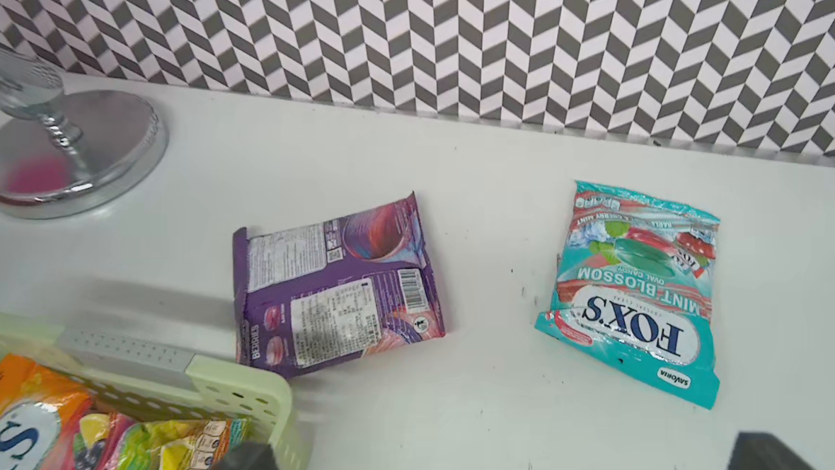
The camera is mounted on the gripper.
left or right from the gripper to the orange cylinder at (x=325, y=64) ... Not visible
